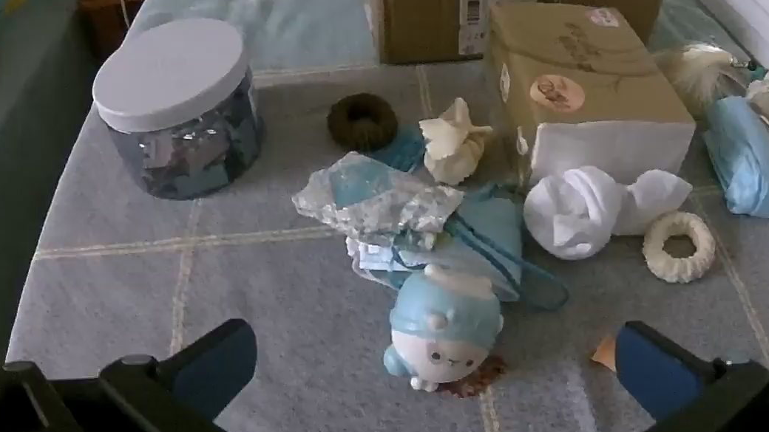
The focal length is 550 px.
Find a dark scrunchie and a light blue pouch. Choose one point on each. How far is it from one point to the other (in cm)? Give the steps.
Dark scrunchie: pixel (362, 123), depth ~ 35.3 cm
Light blue pouch: pixel (757, 183), depth ~ 28.9 cm
Offset across the image ~ 24.3 cm
Depth offset = 35.3 - 28.9 = 6.4 cm
Total distance = sqrt(offset across the image**2 + depth offset**2) = sqrt(24.3**2 + 6.4**2) = 25.1 cm
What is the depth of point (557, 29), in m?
0.33
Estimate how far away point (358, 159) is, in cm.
27.8
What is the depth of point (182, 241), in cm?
29.0
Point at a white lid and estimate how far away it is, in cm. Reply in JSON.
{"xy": [169, 73], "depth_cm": 28.3}
